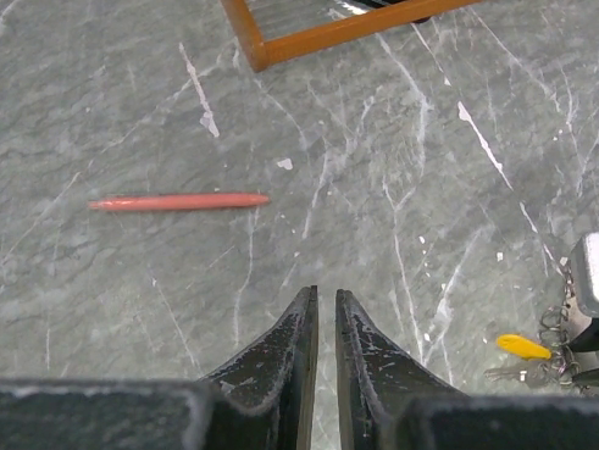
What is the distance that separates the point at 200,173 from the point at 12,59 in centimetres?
20.4

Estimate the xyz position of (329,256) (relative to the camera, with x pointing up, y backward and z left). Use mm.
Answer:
(-27, -399, -26)

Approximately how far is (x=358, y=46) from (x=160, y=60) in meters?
0.187

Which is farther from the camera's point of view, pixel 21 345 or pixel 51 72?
pixel 51 72

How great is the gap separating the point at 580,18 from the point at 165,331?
20.39 inches

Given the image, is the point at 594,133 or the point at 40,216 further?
the point at 594,133

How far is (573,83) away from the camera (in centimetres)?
46.7

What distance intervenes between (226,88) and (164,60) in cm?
6.4

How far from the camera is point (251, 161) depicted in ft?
1.392

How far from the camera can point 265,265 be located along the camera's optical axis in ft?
1.296

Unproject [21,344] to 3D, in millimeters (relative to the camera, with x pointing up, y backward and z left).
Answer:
(-90, -368, 209)

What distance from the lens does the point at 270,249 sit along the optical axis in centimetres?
39.9

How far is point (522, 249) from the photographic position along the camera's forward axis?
40.8cm

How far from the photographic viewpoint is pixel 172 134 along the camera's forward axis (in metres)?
0.429

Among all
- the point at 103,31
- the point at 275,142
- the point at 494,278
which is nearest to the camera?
the point at 494,278

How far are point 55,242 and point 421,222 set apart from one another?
0.994 feet

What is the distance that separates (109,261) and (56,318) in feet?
0.187

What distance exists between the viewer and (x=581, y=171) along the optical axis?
435 millimetres

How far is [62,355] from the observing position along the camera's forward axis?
367mm

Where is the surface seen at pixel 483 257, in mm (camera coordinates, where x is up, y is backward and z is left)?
(-29, -404, -160)

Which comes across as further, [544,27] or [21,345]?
[544,27]

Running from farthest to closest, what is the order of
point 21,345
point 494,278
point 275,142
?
1. point 275,142
2. point 494,278
3. point 21,345

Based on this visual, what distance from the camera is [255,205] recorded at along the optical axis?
41.0cm
